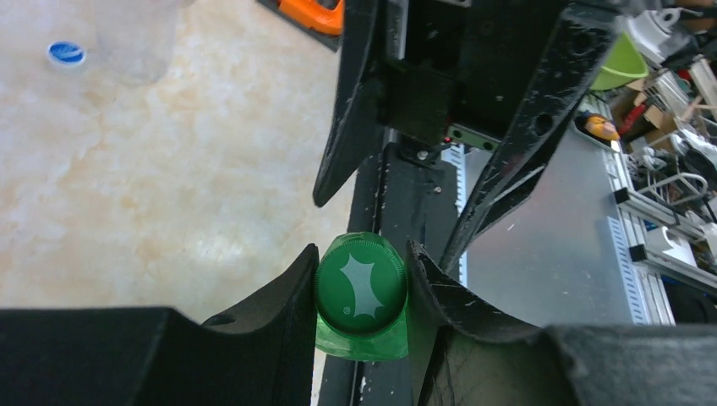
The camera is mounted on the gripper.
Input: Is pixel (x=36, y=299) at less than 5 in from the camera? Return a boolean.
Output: False
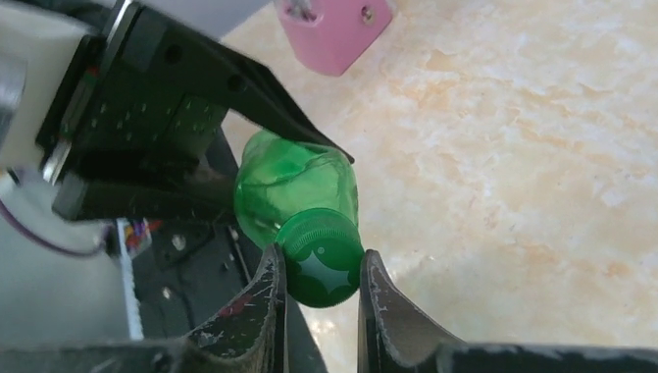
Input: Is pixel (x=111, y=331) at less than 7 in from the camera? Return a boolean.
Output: False
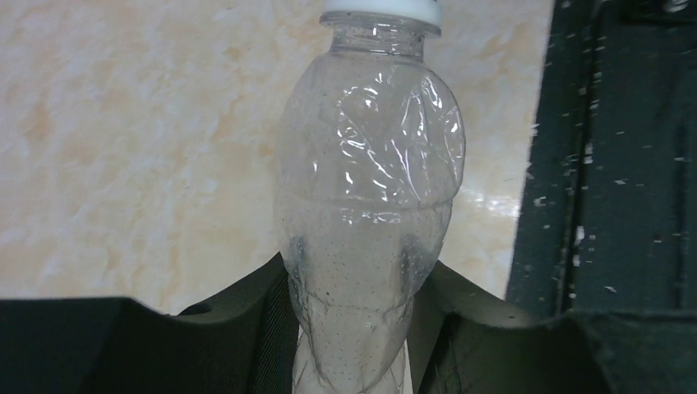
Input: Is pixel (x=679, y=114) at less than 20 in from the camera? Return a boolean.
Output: True
